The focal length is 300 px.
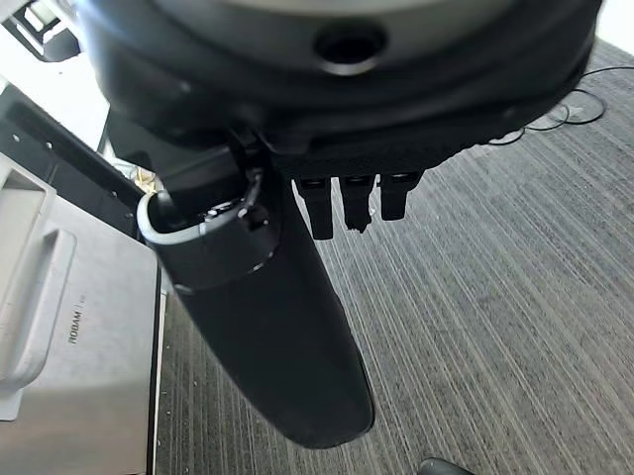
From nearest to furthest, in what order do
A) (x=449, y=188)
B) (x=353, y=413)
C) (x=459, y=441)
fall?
(x=353, y=413), (x=459, y=441), (x=449, y=188)

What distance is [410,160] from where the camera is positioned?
69 millimetres

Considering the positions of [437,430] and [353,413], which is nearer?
[353,413]

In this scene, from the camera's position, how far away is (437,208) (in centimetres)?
75.0

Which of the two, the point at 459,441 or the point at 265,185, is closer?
the point at 265,185

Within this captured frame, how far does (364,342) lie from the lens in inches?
25.06

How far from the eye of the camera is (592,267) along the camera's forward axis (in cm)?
57.5

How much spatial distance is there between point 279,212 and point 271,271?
1.3 cm

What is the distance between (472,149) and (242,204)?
0.906m

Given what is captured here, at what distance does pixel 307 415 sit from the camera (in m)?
0.077

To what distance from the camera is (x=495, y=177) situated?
0.742 metres

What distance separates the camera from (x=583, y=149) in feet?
2.328

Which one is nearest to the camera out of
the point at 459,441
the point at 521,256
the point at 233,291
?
the point at 233,291

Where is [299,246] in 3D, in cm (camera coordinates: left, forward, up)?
(0.4, 6.7, 0.1)

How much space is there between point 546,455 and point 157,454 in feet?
2.450

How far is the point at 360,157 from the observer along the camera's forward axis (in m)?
0.067

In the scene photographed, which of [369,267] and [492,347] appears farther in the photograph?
[369,267]

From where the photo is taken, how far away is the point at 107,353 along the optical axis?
642 millimetres

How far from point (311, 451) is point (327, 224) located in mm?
570

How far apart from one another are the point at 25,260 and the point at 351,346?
1.096 ft

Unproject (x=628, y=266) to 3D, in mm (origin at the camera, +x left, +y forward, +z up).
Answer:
(-592, 558, -32)

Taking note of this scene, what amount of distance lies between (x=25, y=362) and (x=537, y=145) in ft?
3.304

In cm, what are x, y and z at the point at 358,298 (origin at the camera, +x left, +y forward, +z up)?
(-9.8, 69.3, -11.4)
